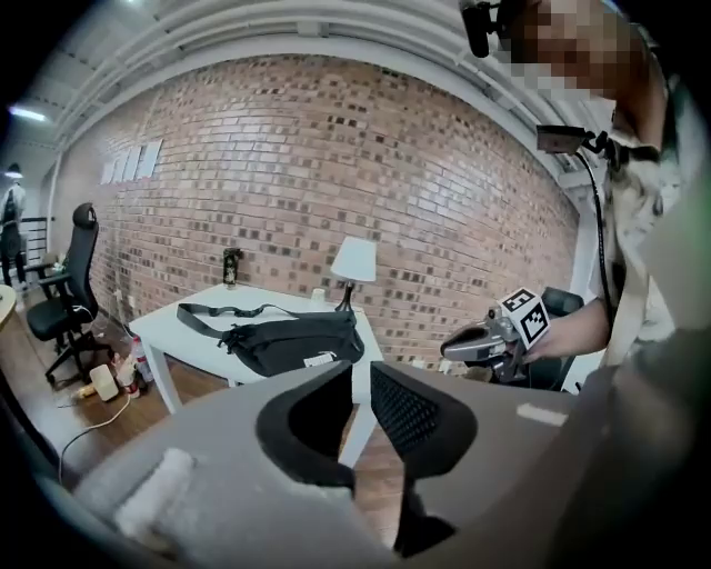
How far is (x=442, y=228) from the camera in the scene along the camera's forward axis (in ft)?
2.989

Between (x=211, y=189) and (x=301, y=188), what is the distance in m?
0.549

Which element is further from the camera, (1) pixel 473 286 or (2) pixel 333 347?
(1) pixel 473 286

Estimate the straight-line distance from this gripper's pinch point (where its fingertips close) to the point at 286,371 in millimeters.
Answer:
319

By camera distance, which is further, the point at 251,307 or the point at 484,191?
the point at 484,191

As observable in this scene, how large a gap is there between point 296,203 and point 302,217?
0.079m

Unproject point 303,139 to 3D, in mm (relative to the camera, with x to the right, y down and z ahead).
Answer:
(-286, -760, 719)

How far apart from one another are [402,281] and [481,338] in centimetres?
70.8

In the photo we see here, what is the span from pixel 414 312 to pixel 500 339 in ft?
2.590

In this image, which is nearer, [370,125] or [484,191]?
[370,125]

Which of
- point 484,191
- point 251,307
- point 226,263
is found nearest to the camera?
point 251,307

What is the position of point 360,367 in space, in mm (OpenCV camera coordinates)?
(9, 243, 440)

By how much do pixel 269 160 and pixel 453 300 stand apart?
138.2 centimetres

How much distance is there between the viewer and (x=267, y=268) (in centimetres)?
84.3

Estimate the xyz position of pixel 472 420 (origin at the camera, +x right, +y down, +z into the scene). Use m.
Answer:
(0.035, 0.043, 0.036)

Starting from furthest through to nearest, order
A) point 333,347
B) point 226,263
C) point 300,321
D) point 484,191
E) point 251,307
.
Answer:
point 484,191 → point 226,263 → point 251,307 → point 300,321 → point 333,347

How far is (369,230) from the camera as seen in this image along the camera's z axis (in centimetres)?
86.6

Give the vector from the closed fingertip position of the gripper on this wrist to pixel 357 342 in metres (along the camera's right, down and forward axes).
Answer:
(-0.008, 0.141, 0.397)

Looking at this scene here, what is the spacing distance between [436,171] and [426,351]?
1.165 metres

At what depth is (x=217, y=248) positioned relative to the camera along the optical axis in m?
0.783

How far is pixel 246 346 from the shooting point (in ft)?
1.198

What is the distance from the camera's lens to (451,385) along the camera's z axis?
0.064 m

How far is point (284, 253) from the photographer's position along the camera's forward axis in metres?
0.839

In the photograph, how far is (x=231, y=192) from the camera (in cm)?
73.0

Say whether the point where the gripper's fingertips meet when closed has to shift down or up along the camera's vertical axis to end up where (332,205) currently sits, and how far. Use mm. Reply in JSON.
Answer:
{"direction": "up", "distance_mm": 446}

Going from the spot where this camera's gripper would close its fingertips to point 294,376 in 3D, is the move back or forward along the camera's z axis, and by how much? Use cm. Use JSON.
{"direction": "back", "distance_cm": 2.2}

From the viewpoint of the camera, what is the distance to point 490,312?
0.888 feet
